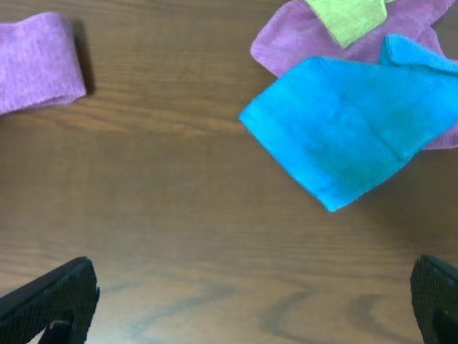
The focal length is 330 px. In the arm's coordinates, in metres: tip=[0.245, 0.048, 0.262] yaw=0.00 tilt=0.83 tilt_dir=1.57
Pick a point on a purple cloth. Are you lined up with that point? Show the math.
Purple cloth: pixel (293, 39)
Going straight down, the gripper lands at: (248, 294)
Offset right in the picture ~ 0.059 m
Offset up in the picture ~ 0.322 m
Picture right, in the arm's axes = (cos(yaw), sin(yaw)) = (cos(0.00), sin(0.00)) = (1.000, 0.000)
Picture up, in the arm's axes = (-sin(yaw), cos(yaw)) = (0.000, 1.000)
Move = offset right * picture right + offset up * picture up = 0.059 * (1.000, 0.000) + 0.322 * (0.000, 1.000) = (0.059, 0.322) m
Target = tip + move = (0.245, 0.048) + (0.059, 0.322) = (0.304, 0.370) m
Length of the move = sqrt(0.059**2 + 0.322**2) = 0.327 m
Lined up (within 0.02 m)? 0.327 >= 0.02, so no
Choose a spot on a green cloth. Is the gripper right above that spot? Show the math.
Green cloth: pixel (346, 3)
Going straight down, the gripper lands at: (248, 294)
Offset right in the picture ~ 0.127 m
Offset up in the picture ~ 0.356 m
Picture right, in the arm's axes = (cos(yaw), sin(yaw)) = (cos(0.00), sin(0.00)) = (1.000, 0.000)
Picture up, in the arm's axes = (-sin(yaw), cos(yaw)) = (0.000, 1.000)
Move = offset right * picture right + offset up * picture up = 0.127 * (1.000, 0.000) + 0.356 * (0.000, 1.000) = (0.127, 0.356) m
Target = tip + move = (0.245, 0.048) + (0.127, 0.356) = (0.372, 0.404) m
Length of the move = sqrt(0.127**2 + 0.356**2) = 0.378 m
Lined up (within 0.02 m)? 0.378 >= 0.02, so no
